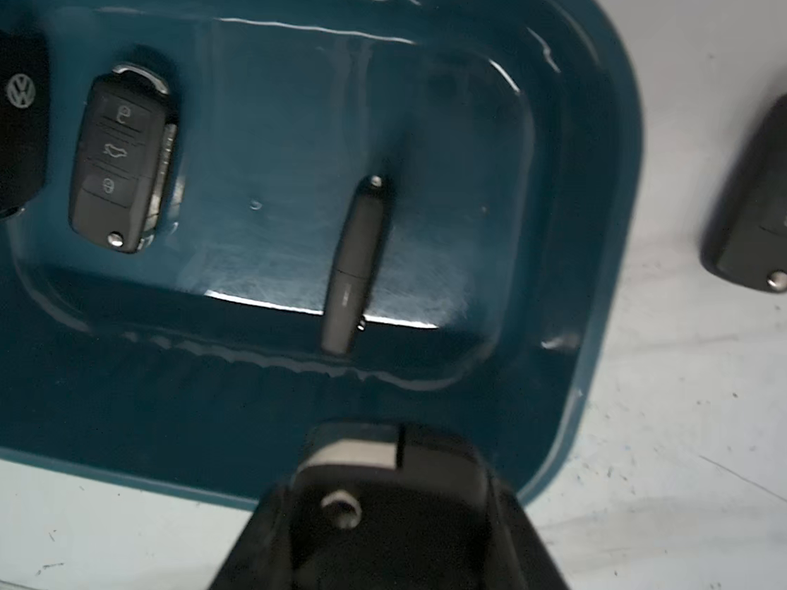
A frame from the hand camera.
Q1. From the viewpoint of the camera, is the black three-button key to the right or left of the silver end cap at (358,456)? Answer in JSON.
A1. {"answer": "left"}

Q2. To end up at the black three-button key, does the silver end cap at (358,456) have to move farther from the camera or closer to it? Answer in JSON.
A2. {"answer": "farther"}

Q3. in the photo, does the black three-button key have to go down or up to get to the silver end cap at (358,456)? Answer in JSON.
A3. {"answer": "down"}

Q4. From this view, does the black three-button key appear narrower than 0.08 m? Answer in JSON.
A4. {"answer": true}

